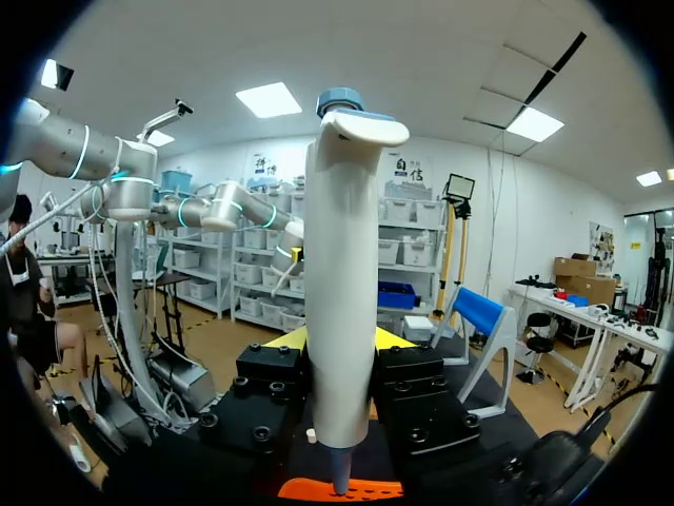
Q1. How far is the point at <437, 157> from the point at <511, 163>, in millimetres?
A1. Around 1219 millimetres

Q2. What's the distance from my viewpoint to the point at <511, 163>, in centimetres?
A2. Around 236.2 centimetres

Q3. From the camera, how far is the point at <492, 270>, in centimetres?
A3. Around 242.8 centimetres

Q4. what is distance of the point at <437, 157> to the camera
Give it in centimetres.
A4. Around 255.8 centimetres

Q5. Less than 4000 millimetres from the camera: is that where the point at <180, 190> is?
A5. Yep

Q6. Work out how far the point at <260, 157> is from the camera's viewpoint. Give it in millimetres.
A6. Around 2991 millimetres

